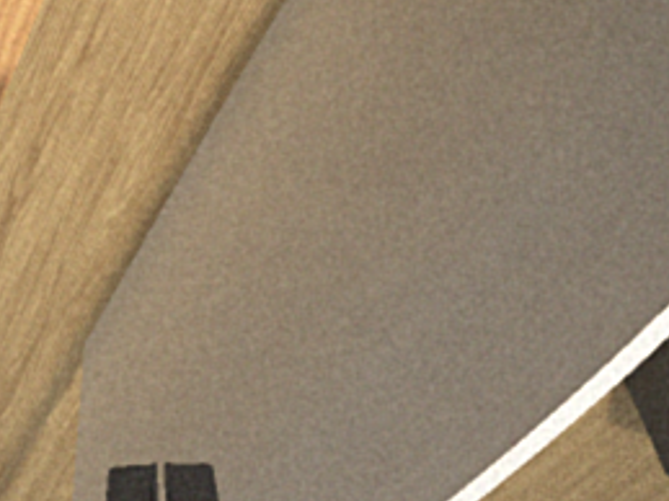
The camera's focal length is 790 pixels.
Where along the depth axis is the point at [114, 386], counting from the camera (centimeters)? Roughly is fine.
125cm.
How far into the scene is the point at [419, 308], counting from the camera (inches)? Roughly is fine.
24in.
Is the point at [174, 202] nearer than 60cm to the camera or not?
No.
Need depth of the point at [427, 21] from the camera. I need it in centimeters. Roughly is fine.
75cm.
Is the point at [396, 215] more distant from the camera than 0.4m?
Yes.
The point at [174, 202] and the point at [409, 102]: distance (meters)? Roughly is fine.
0.66m.
